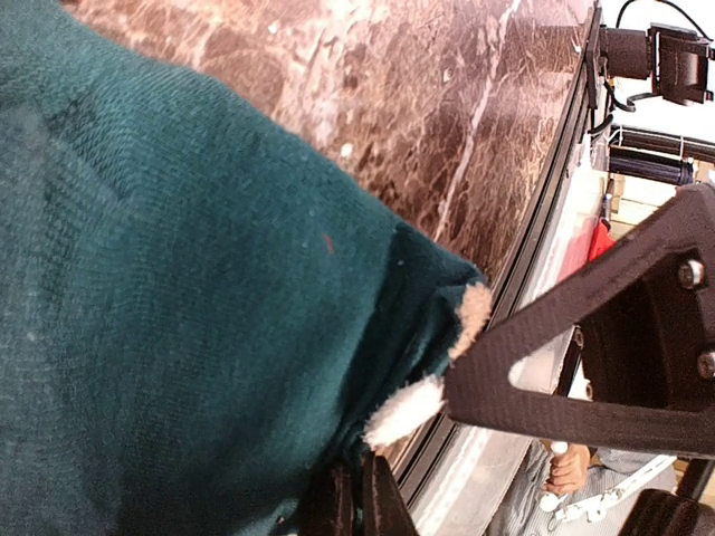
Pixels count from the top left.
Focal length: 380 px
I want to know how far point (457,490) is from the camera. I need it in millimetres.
212
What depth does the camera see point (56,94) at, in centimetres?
3.0
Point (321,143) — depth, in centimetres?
6.8
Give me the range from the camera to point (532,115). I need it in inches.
6.6
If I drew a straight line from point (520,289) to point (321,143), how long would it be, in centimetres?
18.1
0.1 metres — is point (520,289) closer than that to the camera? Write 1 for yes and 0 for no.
0
